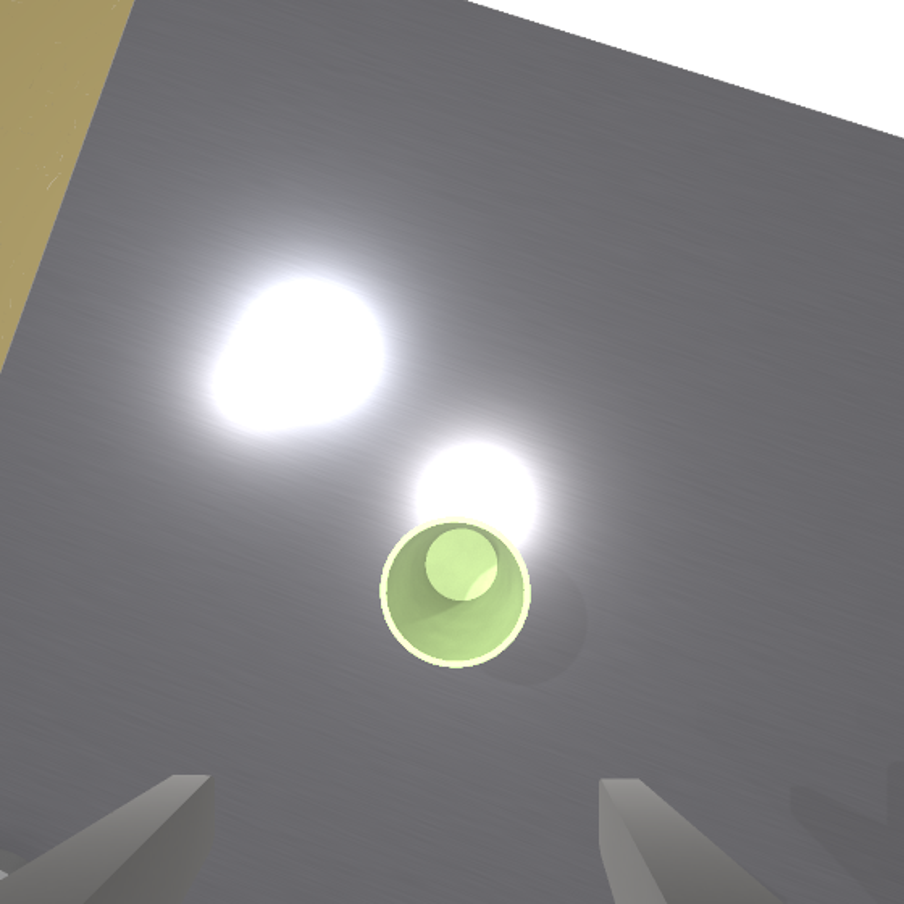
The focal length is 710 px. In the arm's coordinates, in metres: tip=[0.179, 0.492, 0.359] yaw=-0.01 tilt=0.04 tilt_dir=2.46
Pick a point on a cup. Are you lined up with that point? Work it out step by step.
Cup: pixel (456, 591)
Spot straight below the gripper: (462, 565)
Gap right in the image ~ -0.004 m
Gap up in the image ~ -0.016 m
Image right, in the arm's axes = (cos(yaw), sin(yaw)) = (cos(-0.01), sin(-0.01)) = (1.000, -0.010)
Image up, in the arm's axes = (-sin(yaw), cos(yaw)) = (0.010, 1.000)
Move = gap right * image right + gap up * image up = -0.004 * (1.000, -0.010) + (-0.016) * (0.010, 1.000) = (-0.004, -0.016) m
New position = tip + move = (0.179, 0.492) + (-0.004, -0.016) = (0.175, 0.476) m
Length of the move = sqrt((-0.004)**2 + (-0.016)**2) = 0.016 m
Lined up (within 0.02 m)? 0.016 < 0.02, so yes
